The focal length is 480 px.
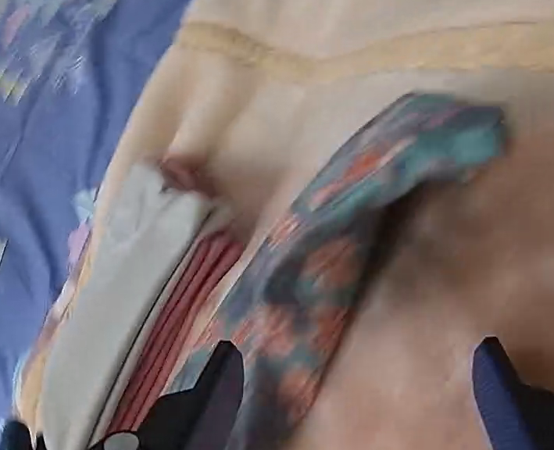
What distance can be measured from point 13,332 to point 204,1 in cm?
90.1

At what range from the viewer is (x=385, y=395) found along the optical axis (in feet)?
0.471

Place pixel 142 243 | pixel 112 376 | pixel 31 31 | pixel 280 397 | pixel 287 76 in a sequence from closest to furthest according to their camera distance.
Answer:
pixel 280 397
pixel 112 376
pixel 142 243
pixel 287 76
pixel 31 31

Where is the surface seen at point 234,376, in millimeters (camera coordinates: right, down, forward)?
(-11, 36, 111)

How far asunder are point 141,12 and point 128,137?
1.671 ft

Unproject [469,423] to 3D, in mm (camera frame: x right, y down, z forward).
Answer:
(52, 56, 117)

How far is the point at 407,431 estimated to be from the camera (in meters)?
0.131

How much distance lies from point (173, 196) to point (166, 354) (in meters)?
0.126

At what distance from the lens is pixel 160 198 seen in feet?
1.355

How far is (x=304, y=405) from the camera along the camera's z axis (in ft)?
0.547

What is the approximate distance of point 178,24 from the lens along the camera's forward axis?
3.054ft

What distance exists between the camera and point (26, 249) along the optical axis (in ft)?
3.311

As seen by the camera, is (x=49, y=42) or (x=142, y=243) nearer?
(x=142, y=243)

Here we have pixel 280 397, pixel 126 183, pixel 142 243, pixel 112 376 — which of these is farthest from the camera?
pixel 126 183

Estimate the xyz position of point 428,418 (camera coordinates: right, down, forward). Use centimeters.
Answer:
(4.3, 5.8, 12.8)

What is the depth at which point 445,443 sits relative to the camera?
4.71 inches

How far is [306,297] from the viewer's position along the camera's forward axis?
0.162m

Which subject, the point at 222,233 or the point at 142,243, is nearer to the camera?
the point at 222,233

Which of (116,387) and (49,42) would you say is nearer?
(116,387)

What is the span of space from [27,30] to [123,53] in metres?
0.288

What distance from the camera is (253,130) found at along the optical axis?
468mm

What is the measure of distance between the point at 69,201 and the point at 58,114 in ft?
0.639

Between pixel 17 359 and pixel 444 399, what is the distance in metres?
1.181
